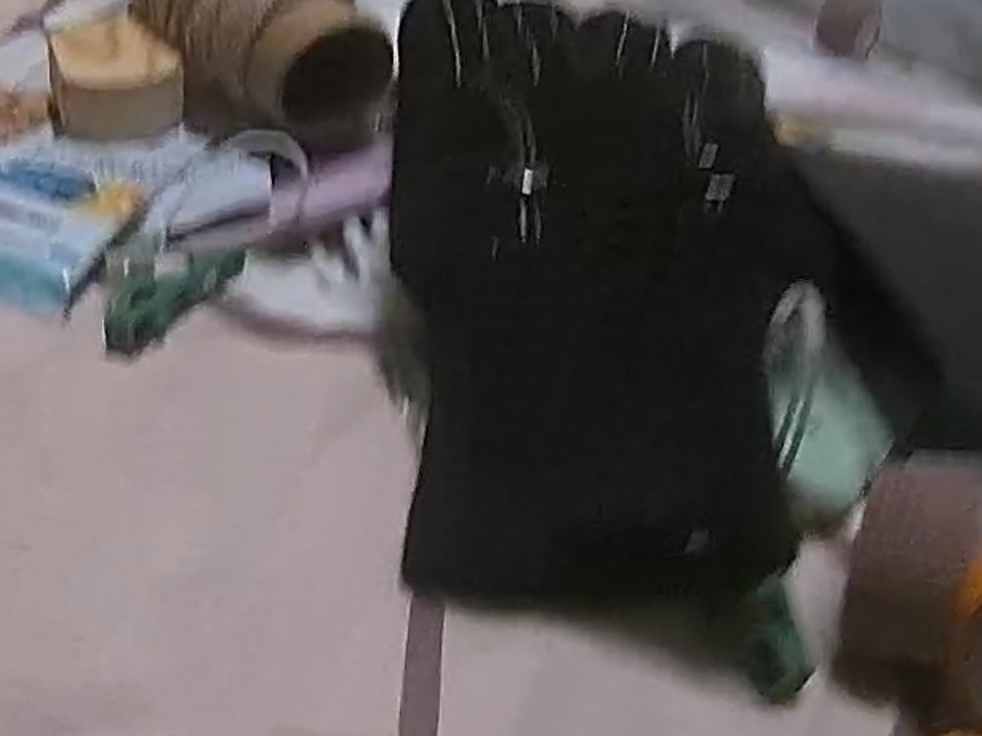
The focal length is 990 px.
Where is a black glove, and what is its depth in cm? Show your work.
Pixel: (597, 210)
Edges: (407, 291), (782, 291)
Size in the image = 782 - 407 = 375 px
Real size: about 8.7 cm
Distance from the camera = focal length * real size / size in the image = 990 * 8.7 / 375 = 23.0 cm
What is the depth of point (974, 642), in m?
0.175
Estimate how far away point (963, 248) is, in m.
0.247
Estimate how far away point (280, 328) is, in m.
0.261
